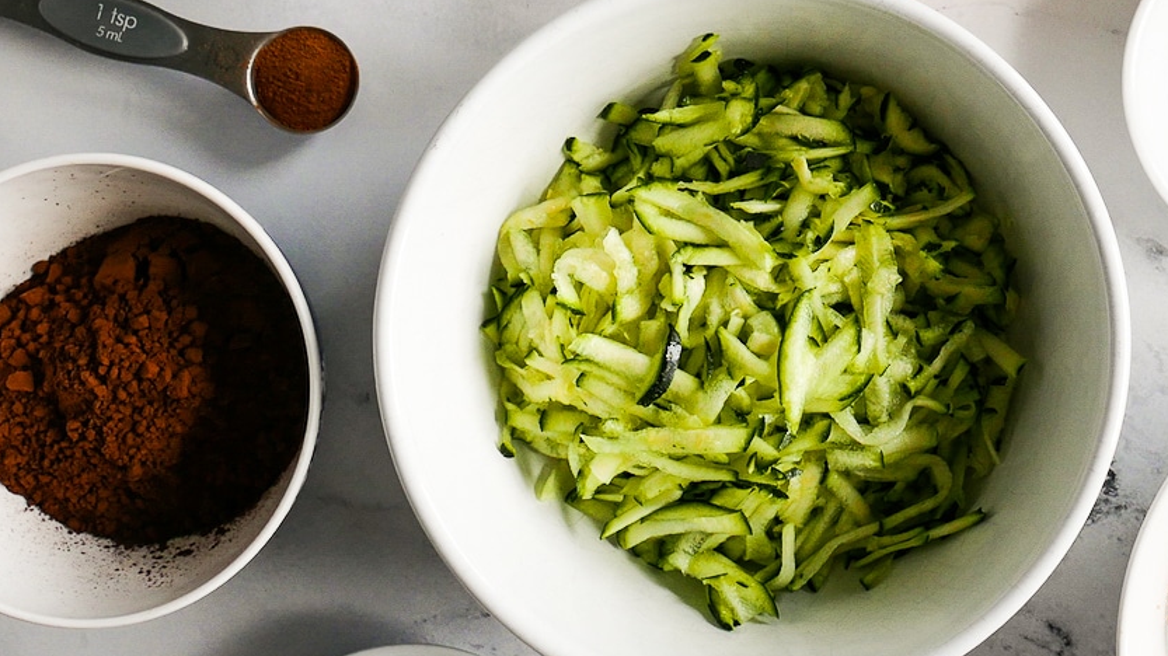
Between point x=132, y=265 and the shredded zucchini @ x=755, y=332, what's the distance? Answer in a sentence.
The real-world distance between point x=132, y=265 and the shredded zucchini @ x=755, y=332 is approximately 6.8 in.

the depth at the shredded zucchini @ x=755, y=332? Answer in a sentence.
In this image, the depth of the shredded zucchini @ x=755, y=332 is roughly 17.0 in.

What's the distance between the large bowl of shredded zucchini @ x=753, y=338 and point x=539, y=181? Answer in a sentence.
In the real scene, the large bowl of shredded zucchini @ x=753, y=338 and point x=539, y=181 are separated by 2.8 in, point to point.

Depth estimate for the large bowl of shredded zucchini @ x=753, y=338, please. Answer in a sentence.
From the viewpoint of this photo, the large bowl of shredded zucchini @ x=753, y=338 is 17.0 in away.

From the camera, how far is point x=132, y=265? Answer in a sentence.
From where the picture was taken, point x=132, y=265 is about 18.3 in away.

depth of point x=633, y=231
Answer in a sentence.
Point x=633, y=231 lies at roughly 17.3 in from the camera.

